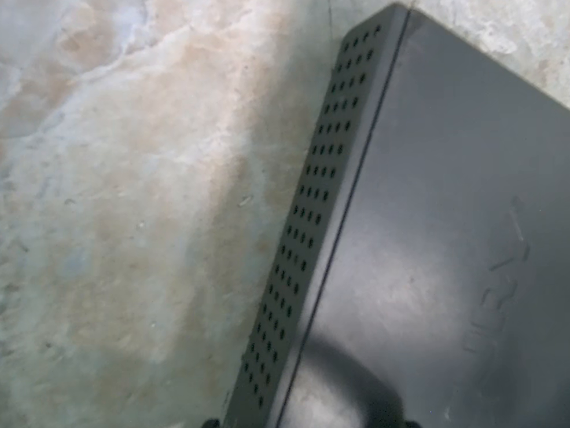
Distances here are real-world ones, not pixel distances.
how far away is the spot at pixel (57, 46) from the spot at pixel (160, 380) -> 76 mm or so.
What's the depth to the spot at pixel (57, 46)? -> Roughly 85 mm.
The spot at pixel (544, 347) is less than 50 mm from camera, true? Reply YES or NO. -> NO
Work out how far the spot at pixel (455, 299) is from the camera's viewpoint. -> Its depth is about 93 mm.
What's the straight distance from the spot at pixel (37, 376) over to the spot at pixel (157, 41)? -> Straight line: 76 mm.
